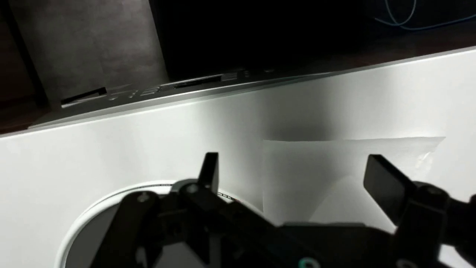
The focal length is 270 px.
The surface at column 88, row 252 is 1.9 centimetres above the table.
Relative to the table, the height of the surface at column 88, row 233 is 1.9 centimetres.
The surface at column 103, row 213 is 1.9 centimetres above the table.
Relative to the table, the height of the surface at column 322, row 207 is 0.0 centimetres.
